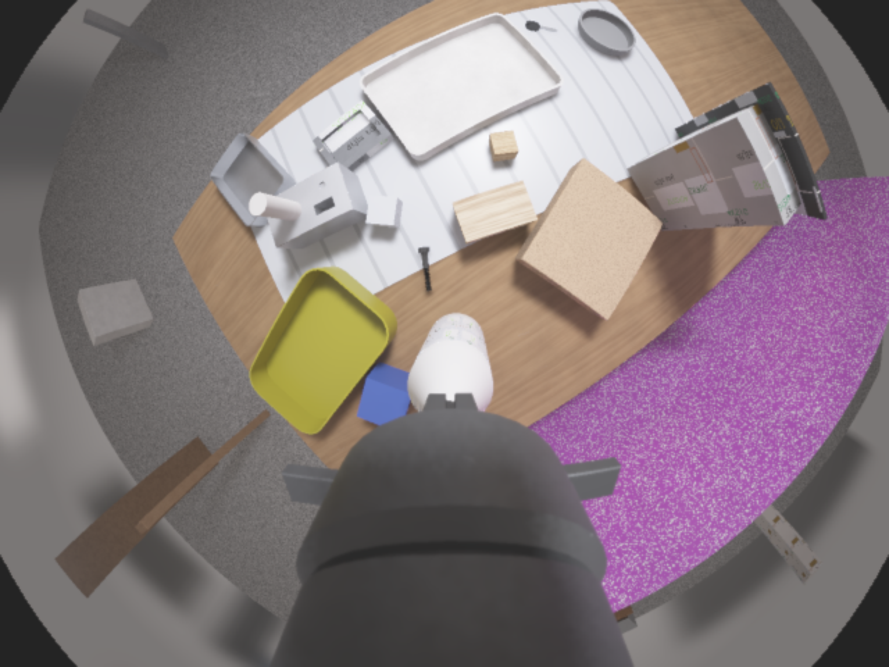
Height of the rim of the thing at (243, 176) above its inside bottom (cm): 3cm
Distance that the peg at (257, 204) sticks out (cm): 7cm
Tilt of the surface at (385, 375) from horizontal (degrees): 89 degrees
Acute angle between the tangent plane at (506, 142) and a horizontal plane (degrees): 0 degrees
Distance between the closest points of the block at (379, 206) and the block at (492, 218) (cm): 6cm
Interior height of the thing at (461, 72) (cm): 2cm
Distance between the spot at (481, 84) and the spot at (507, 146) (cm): 11cm
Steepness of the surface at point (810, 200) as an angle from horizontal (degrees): 70 degrees
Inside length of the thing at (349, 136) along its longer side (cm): 6cm
